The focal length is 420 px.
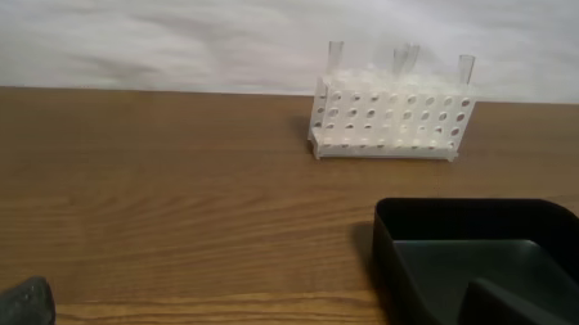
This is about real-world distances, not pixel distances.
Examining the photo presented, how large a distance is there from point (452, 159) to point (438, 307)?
0.247 m

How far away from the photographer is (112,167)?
42.6 centimetres

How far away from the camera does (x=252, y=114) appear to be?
22.58 inches

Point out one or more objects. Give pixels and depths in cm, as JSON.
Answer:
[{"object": "test tubes", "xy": [404, 57], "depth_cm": 64.7}]

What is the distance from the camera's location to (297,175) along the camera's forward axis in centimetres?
46.1

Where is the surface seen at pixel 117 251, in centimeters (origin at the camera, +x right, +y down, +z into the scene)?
(-14.0, 7.2, 33.0)

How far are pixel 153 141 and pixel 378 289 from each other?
29.8 cm

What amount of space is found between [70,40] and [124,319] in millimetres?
422

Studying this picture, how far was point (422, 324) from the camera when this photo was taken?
28.5cm

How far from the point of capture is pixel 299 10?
583 mm

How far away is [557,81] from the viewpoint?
0.736 meters

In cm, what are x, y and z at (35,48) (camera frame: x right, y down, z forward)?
(-34.8, -15.7, 53.7)

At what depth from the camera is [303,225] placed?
391 mm

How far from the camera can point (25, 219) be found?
34.4 centimetres

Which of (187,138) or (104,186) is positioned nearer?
(104,186)

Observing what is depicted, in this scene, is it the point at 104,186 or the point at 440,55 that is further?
the point at 440,55

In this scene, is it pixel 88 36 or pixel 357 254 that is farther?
pixel 88 36

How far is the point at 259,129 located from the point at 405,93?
185 millimetres
